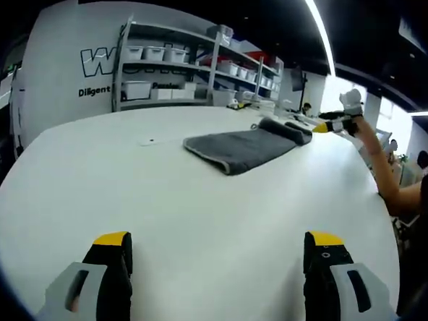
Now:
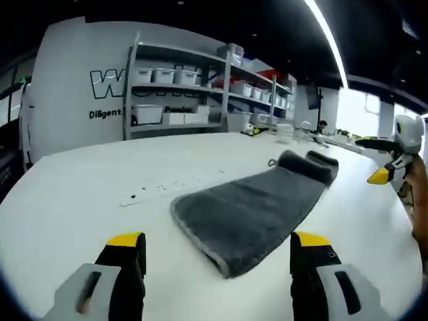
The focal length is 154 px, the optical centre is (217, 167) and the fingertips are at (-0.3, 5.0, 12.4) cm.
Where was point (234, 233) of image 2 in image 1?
[228, 154]
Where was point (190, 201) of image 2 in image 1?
[196, 139]
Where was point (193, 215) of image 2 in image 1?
[200, 146]
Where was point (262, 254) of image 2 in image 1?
[249, 165]
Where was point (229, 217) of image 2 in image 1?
[225, 148]
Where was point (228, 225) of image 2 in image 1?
[224, 150]
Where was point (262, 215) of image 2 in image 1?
[247, 149]
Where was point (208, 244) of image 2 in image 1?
[213, 157]
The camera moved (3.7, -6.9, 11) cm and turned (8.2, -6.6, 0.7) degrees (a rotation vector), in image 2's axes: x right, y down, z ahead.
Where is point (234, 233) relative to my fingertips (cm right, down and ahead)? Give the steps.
In image 1: (228, 154)
Lens distortion: too large to triangulate
Estimated depth ≈ 18.4 cm
Right of the camera ≈ 2.2 cm
Down from the camera ≈ 8.5 cm
From the fingertips = (right, down, depth) - fingertips = (2.2, 8.5, 18.4) - (-0.3, 5.0, 12.4) = (2.5, 3.5, 6.0) cm
Between the fingers? no
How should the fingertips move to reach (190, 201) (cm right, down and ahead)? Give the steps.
In image 1: (196, 139)
Lens distortion: small
With the camera's turn undone = (196, 139) rotated by (-8.2, 6.6, -0.7) degrees = (214, 162)
Disparity in y = 162 - 201 = -39 px
Pixels from centre = 162 - 167 = -5 px
Depth = (focal length * move down - pixels from centre * move ahead) / disparity = (154 * (-6.9) - (-5) * 11) / (-39) = (-1062.6 - (-55)) / (-39) = -1007.6 / (-39) = 25.8 cm
Right of the camera ≈ -4.6 cm
Down from the camera ≈ 5.8 cm
From the fingertips = (right, down, depth) - fingertips = (-4.6, 5.8, 25.8) - (-0.3, 5.0, 12.4) = (-4.3, 0.8, 13.4) cm
Between the fingers? no
